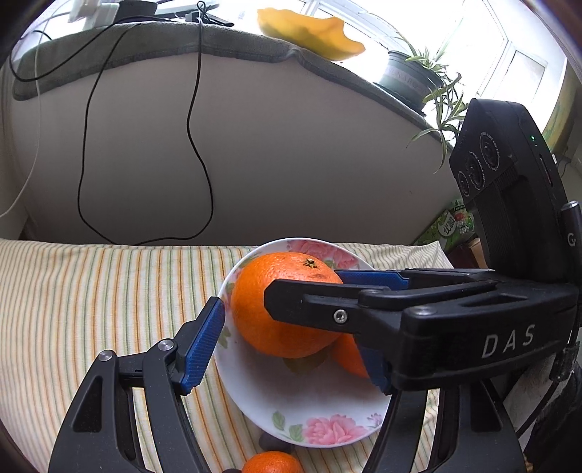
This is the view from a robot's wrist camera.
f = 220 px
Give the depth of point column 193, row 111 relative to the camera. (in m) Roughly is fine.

0.24 m

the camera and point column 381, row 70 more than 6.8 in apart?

yes

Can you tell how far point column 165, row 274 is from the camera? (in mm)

166 mm

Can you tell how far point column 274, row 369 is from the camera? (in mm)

141 mm

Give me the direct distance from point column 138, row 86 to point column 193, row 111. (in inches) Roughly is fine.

3 in

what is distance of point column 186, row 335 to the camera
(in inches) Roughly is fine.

3 in

